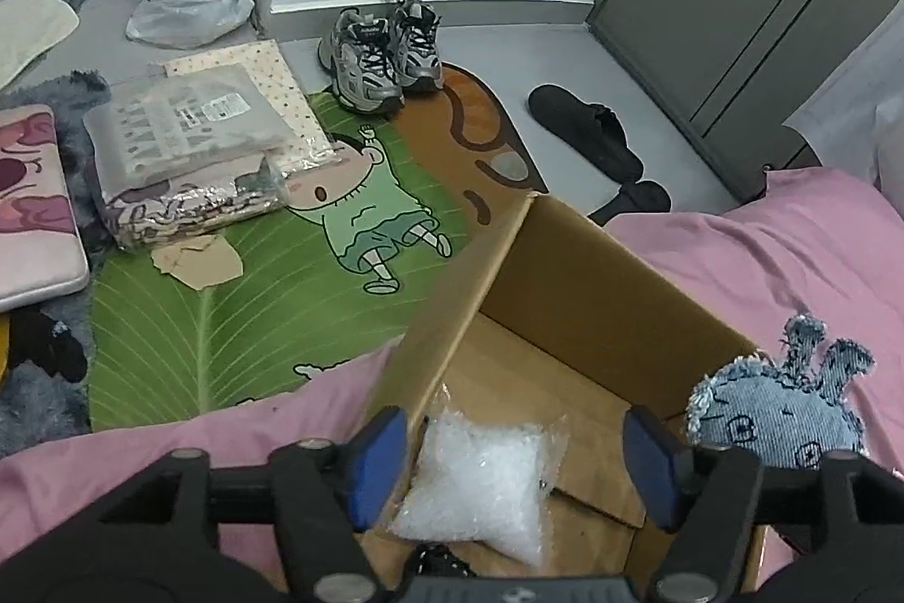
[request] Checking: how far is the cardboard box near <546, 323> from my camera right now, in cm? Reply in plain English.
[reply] From the viewpoint of this photo, the cardboard box near <546, 323> is 30.1 centimeters away.
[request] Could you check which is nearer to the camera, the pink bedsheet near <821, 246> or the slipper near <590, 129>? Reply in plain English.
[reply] For the pink bedsheet near <821, 246> versus the slipper near <590, 129>, closer to the camera is the pink bedsheet.
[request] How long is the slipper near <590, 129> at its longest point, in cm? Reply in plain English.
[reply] The length of the slipper near <590, 129> is about 28.2 centimeters.
